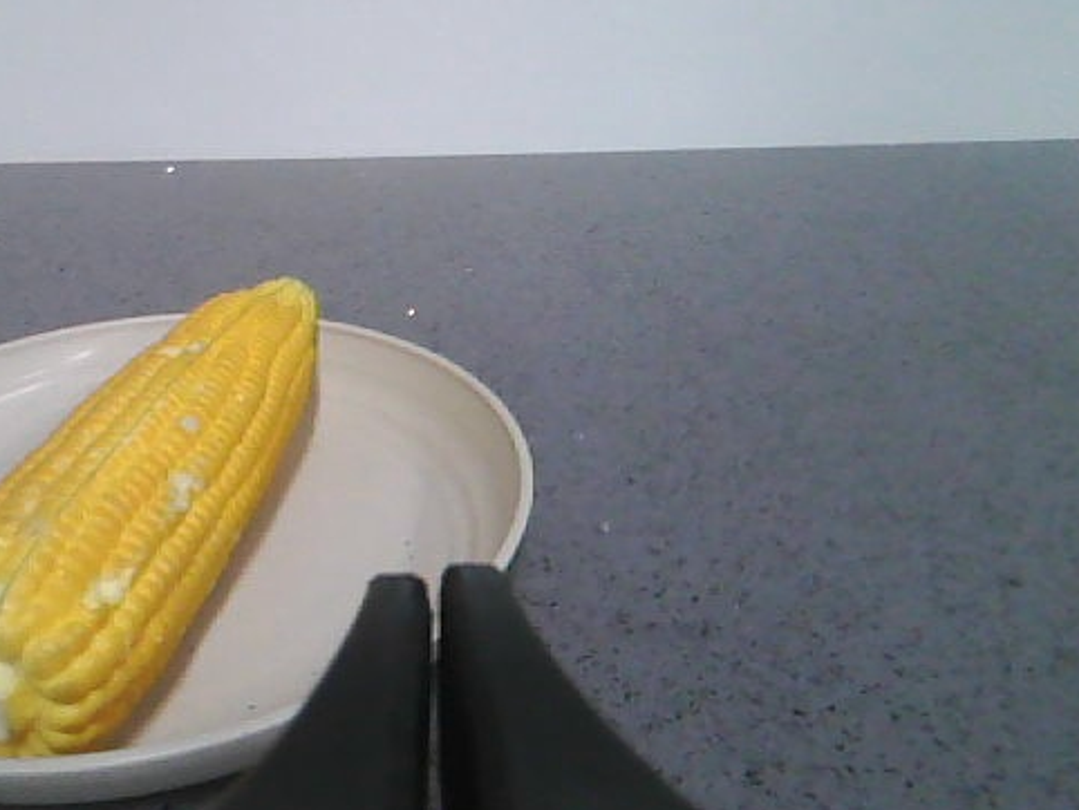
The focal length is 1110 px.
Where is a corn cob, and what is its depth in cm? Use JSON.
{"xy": [39, 625], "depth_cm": 21.1}
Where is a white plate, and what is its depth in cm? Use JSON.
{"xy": [413, 468], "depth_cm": 30.7}
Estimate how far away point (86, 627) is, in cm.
21.5
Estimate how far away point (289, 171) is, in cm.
61.2
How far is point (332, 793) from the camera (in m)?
0.075
